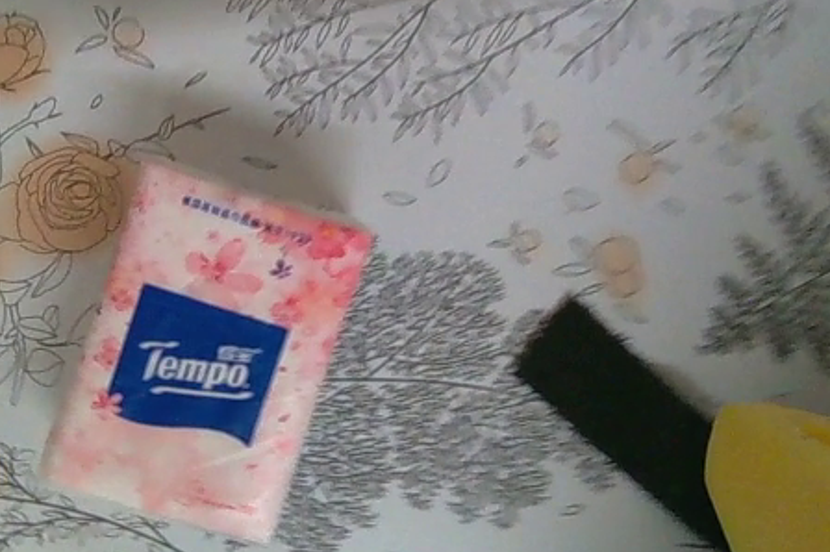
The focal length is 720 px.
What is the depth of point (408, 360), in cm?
18.6
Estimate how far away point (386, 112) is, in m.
0.19
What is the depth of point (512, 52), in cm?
19.0
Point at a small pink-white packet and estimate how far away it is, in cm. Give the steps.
Position in the image: (188, 408)
Endpoints: (152, 513), (258, 197)
Size in the image = sqrt((258 - 152)^2 + (513 - 197)^2) = 333 px
Actual size: about 7.2 cm
Distance from the camera = focal length * actual size / size in the image = 720 * 7.2 / 333 = 15.6 cm
